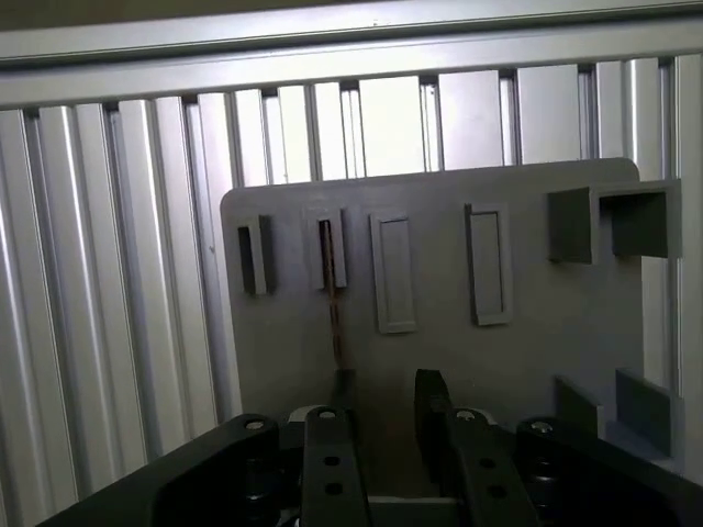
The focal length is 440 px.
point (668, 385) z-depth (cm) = 22.7
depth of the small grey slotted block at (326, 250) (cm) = 19.5
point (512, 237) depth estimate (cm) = 21.1
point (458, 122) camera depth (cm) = 21.5
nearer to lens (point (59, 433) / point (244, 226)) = point (244, 226)
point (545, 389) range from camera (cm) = 21.9
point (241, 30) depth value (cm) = 20.9
